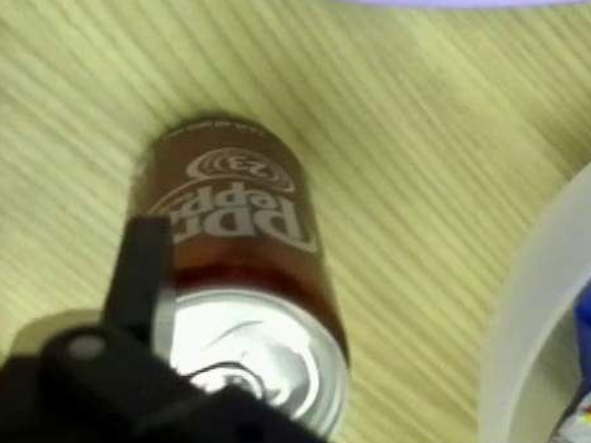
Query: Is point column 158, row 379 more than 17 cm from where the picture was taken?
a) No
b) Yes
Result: a
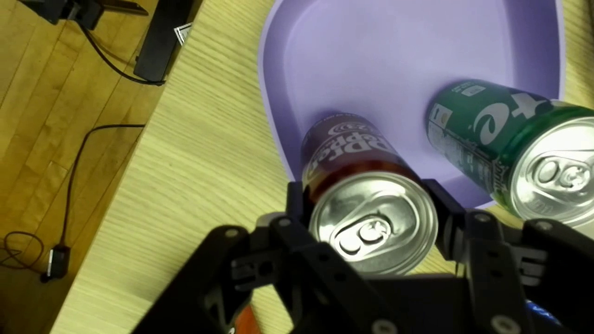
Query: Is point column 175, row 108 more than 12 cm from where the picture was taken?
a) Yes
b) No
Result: a
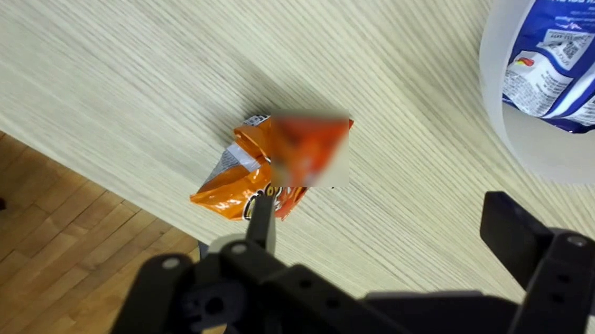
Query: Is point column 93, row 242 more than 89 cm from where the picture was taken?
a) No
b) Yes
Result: b
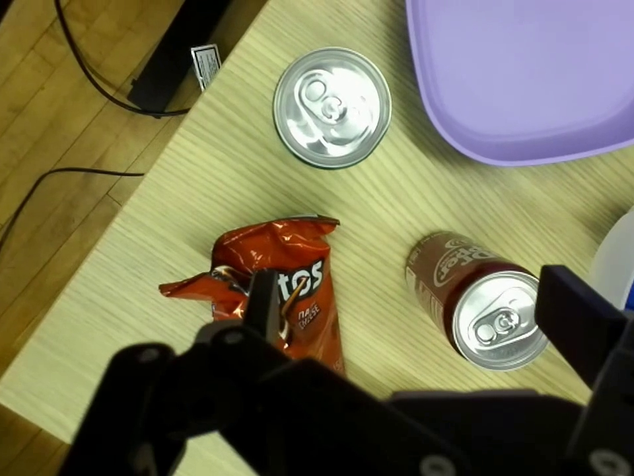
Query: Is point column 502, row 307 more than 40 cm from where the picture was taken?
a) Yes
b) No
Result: b
